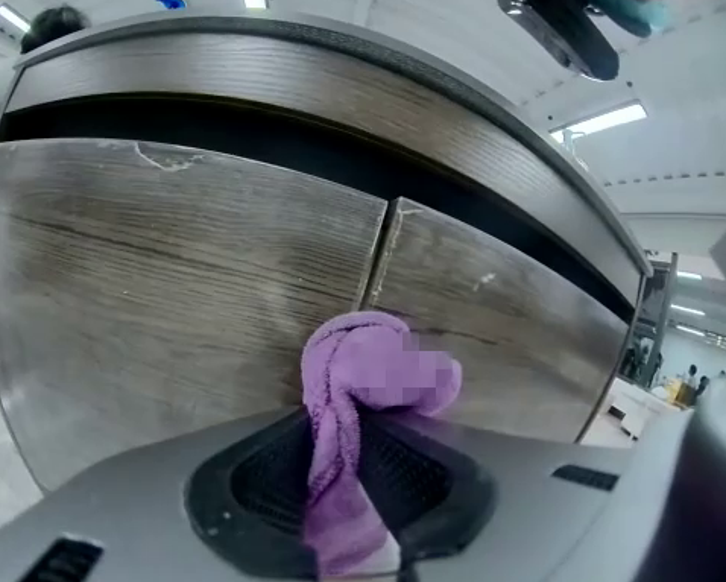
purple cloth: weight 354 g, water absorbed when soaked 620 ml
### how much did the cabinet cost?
i can't tell the price of the cabinet from a photo.

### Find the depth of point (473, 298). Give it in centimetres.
14.4 cm

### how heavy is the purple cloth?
354 g

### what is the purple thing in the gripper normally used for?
it looks like a cloth, which is normally used for wiping and cleaning surfaces.

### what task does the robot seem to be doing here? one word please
wiping

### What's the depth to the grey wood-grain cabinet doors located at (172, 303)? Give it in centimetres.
9.9 cm

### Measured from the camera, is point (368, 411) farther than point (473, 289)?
no

